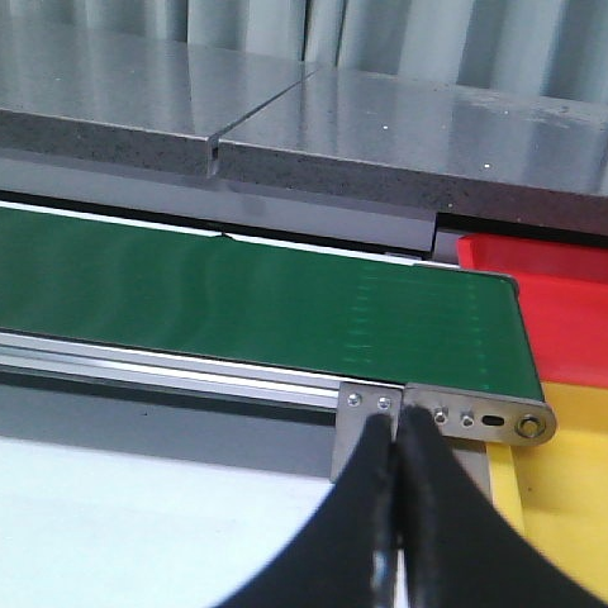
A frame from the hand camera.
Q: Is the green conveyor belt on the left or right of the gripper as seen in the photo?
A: Left.
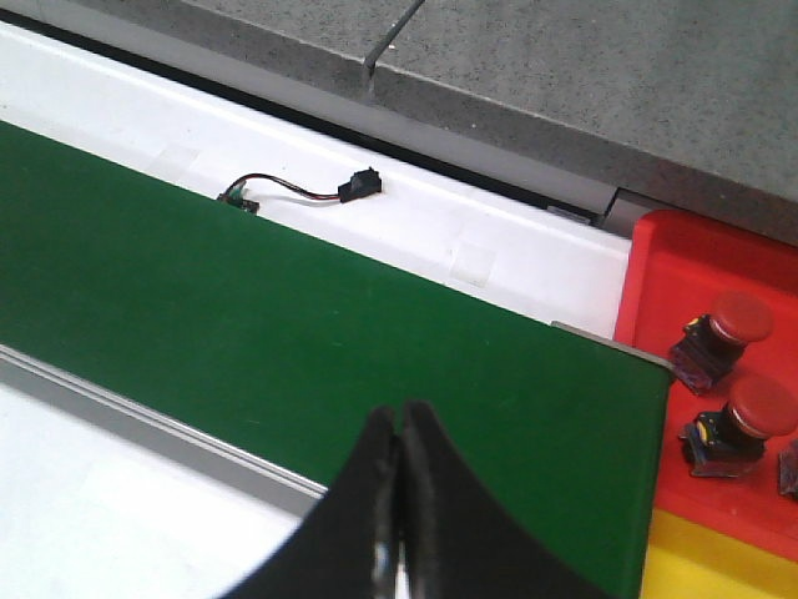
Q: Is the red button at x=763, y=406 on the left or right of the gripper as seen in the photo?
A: Right.
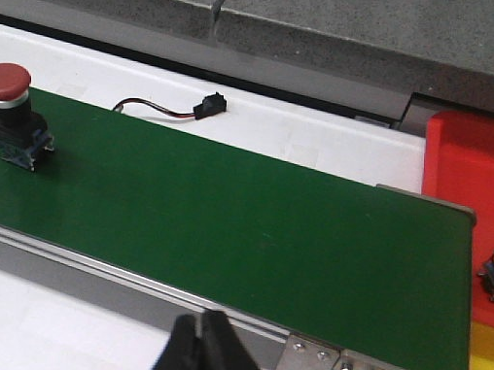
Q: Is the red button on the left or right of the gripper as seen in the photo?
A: Left.
